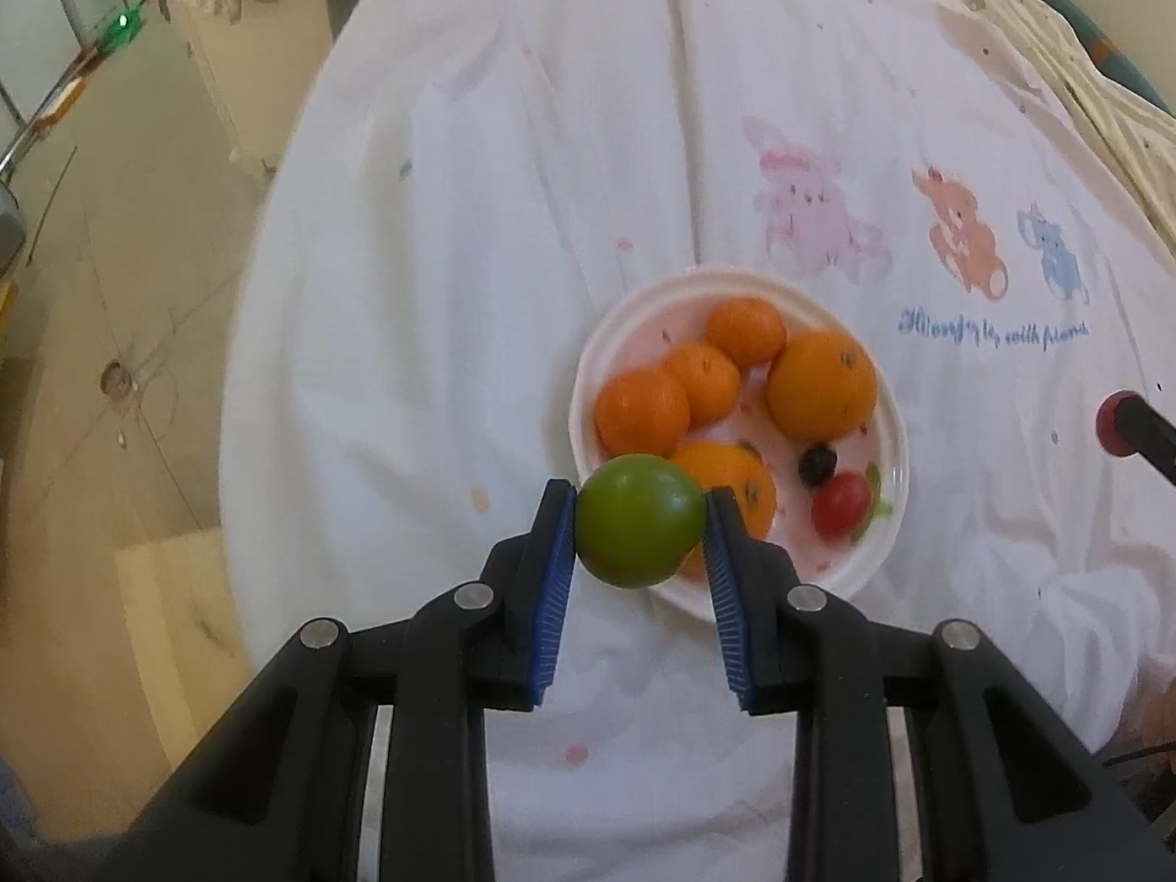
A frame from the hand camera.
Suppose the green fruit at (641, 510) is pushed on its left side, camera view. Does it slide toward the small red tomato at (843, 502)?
yes
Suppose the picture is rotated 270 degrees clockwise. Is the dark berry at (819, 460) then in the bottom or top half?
top
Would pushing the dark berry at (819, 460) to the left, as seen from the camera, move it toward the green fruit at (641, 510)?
yes
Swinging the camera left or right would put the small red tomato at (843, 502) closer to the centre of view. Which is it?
right
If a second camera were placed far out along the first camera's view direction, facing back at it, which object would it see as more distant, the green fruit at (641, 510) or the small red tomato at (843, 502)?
the green fruit
